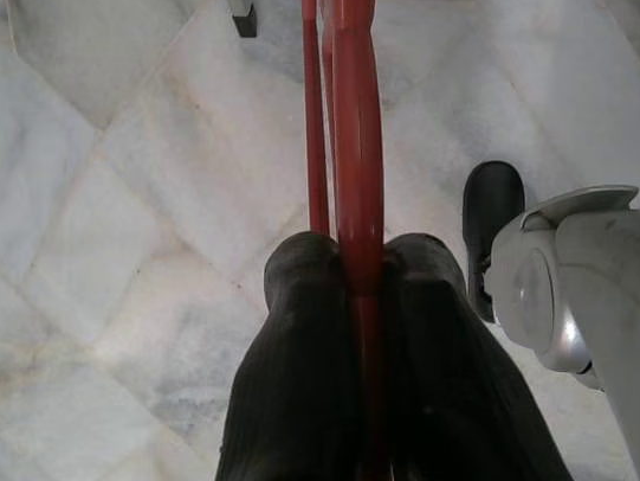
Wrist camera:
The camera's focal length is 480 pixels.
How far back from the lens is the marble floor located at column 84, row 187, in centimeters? 68.2cm or so.
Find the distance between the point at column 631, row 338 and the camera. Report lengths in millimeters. Its depth is about 169mm.
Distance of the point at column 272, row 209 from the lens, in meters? Looks like 0.635m.
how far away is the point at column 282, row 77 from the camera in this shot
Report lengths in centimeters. Its depth is about 59.9cm.
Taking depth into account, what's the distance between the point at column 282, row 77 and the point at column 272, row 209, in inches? Around 6.6in.
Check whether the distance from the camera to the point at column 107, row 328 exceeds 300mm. yep
